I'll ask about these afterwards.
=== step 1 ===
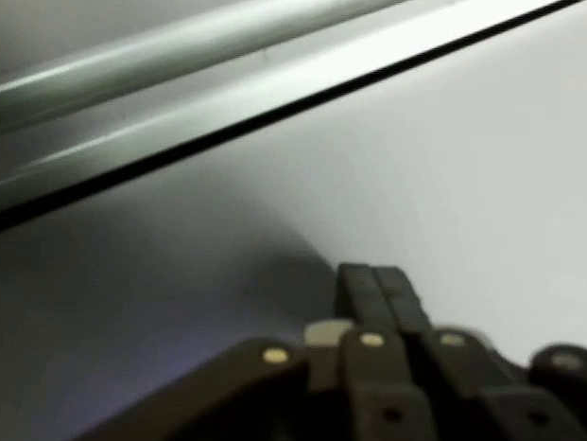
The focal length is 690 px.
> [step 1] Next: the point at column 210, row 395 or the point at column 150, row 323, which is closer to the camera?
The point at column 210, row 395
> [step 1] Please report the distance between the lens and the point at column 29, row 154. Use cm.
Roughly 19.4 centimeters
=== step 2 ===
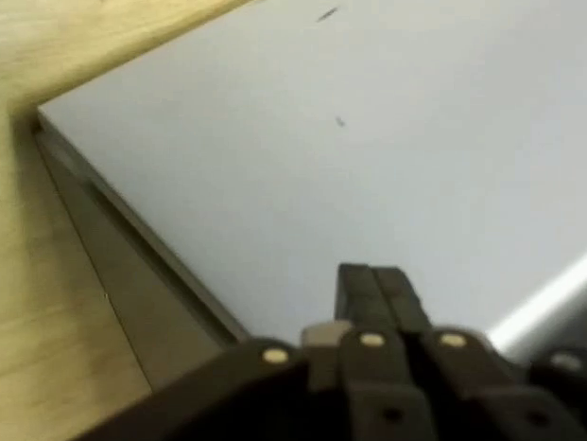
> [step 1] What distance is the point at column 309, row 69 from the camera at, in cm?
Roughly 23.4 centimeters
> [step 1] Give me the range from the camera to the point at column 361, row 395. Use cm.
Roughly 10.7 centimeters
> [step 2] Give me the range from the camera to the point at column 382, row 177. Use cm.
Roughly 30.2 centimeters
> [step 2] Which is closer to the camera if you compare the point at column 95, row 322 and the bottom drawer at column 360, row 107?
The bottom drawer at column 360, row 107
